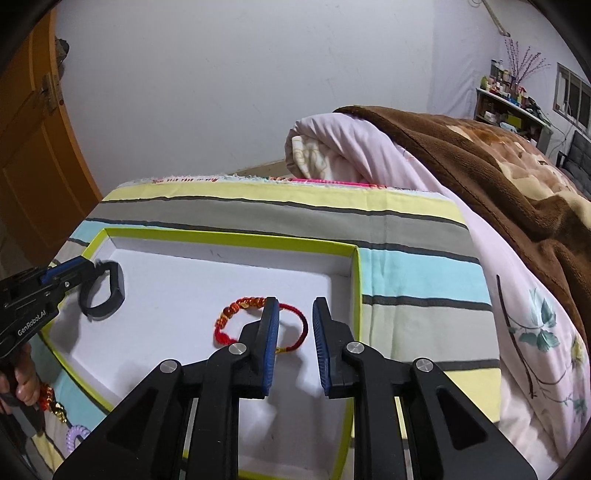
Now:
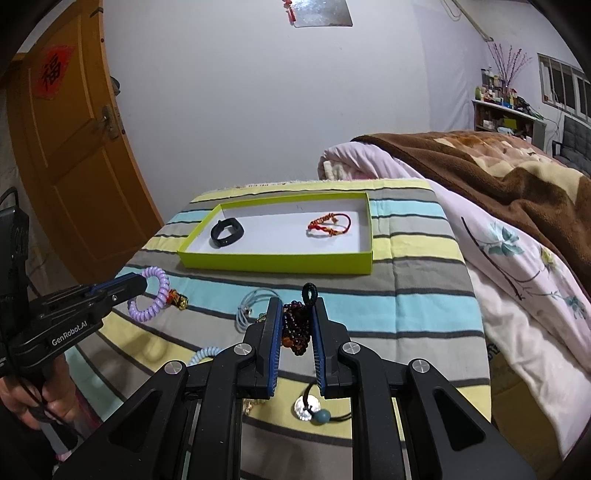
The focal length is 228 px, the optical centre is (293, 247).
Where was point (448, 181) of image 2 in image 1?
[471, 195]
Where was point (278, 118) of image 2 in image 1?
[248, 78]
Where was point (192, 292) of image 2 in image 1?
[68, 400]
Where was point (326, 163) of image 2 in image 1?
[296, 139]
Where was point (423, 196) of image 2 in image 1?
[455, 243]
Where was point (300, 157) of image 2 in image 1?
[270, 125]
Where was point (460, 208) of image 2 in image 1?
[496, 257]
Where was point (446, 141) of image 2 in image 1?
[462, 132]
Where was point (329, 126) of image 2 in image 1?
[309, 91]
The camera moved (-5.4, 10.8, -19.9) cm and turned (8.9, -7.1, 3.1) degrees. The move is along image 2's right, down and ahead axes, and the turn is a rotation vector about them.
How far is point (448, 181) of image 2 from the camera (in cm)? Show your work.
Match in image 1: (471, 195)
Lens distortion: too large to triangulate
Depth by eye: about 47.9 cm
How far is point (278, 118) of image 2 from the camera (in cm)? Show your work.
Match in image 1: (248, 78)
Lens distortion: too large to triangulate
Depth by eye: about 119.2 cm
